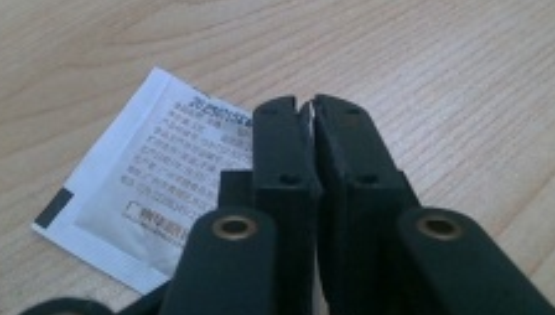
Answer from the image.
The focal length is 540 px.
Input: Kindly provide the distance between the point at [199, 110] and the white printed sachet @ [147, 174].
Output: Approximately 0.020 meters.
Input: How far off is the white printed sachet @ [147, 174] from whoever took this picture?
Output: Approximately 0.126 meters.
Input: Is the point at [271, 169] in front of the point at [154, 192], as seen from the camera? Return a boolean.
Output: True
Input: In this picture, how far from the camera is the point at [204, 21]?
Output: Approximately 0.149 meters.
